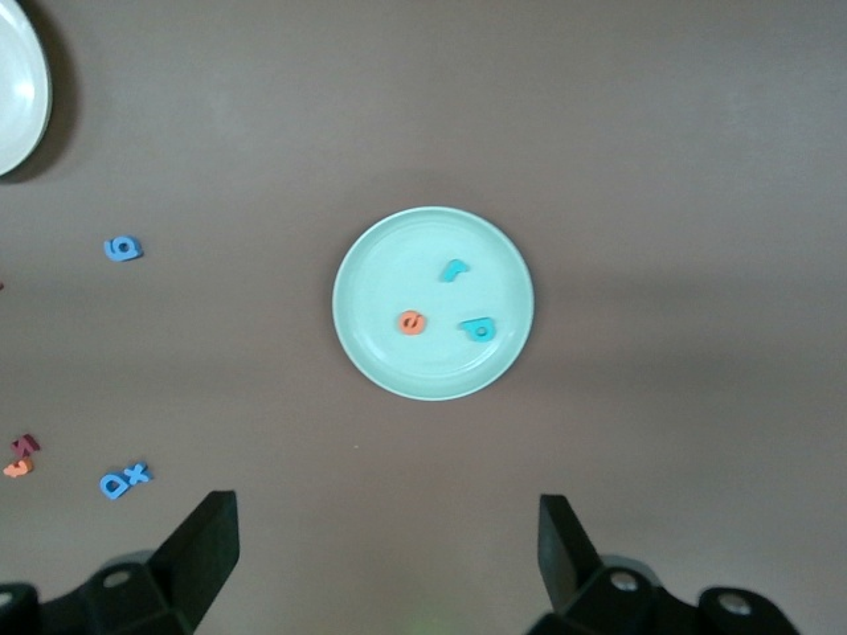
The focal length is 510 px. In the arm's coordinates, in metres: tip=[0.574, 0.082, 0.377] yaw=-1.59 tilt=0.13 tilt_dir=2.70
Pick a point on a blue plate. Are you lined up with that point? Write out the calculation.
Blue plate: at (433, 285)
Going straight down, the gripper lands at: (432, 291)
Gap right in the picture ≈ 0.001 m
Gap up in the picture ≈ 0.006 m
Picture right, in the arm's axes = (cos(yaw), sin(yaw)) = (cos(-1.59), sin(-1.59)) = (-0.019, -1.000)
Picture up, in the arm's axes = (-sin(yaw), cos(yaw)) = (1.000, -0.019)
Move = gap right × picture right + gap up × picture up = 0.001 × (-0.019, -1.000) + 0.006 × (1.000, -0.019) = (0.006, -0.001) m
New position = tip + move = (0.574, 0.082) + (0.006, -0.001) = (0.580, 0.081) m
Distance to move = √(0.006² + (-0.001)²) = 0.006 m
Lined up (within 0.02 m)? 0.006 < 0.02, so yes
